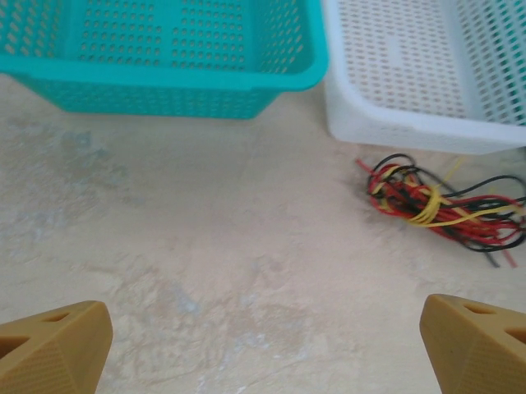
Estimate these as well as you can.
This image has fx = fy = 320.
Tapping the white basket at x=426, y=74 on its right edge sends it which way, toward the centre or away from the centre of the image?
toward the centre
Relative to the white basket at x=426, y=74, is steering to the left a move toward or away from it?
away from
